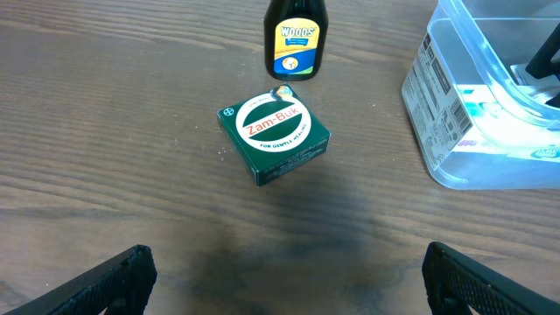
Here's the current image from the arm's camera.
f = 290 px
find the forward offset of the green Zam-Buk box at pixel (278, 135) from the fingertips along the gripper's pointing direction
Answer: 12.5 cm.
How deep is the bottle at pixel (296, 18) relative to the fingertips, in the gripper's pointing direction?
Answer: 17.3 cm.
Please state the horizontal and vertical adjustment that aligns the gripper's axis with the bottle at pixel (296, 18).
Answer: 1.1 cm to the right / 7.2 cm up.
